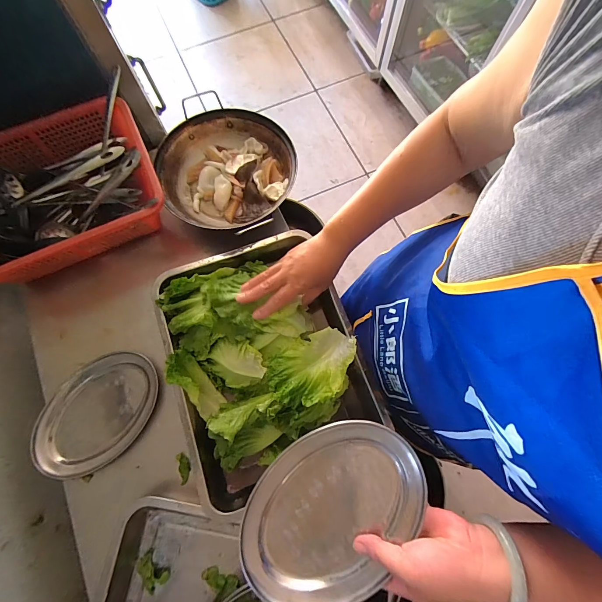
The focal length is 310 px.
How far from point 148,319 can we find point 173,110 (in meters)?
1.572

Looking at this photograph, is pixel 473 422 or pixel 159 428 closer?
pixel 473 422

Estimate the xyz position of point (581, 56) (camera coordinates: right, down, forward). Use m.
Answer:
(0.145, -0.126, 0.160)

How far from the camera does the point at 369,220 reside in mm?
442

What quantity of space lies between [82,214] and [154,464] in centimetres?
46.1

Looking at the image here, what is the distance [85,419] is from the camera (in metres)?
0.501

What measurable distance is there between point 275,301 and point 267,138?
0.374 metres

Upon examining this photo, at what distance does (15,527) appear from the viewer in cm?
43.3

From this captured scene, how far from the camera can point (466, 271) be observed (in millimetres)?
214

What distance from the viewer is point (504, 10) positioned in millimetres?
1313

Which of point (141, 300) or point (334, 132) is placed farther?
point (334, 132)

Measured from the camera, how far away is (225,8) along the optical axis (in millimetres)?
1841

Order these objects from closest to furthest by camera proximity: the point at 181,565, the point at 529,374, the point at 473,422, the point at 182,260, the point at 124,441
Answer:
1. the point at 529,374
2. the point at 473,422
3. the point at 181,565
4. the point at 124,441
5. the point at 182,260

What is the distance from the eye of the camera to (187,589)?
17.46 inches

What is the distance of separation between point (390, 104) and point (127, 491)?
210.5 centimetres

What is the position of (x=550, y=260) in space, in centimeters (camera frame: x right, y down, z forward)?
(13.9, -2.3, 17.2)

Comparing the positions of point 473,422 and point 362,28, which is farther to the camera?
point 362,28

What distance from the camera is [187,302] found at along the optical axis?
0.505m

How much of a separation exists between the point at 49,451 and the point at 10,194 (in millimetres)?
465

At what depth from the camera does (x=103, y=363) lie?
514 millimetres

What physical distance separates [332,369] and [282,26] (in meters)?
2.274

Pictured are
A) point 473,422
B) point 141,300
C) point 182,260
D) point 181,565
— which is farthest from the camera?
point 182,260

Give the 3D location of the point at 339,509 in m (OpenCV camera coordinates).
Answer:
(0.042, 0.232, 0.344)
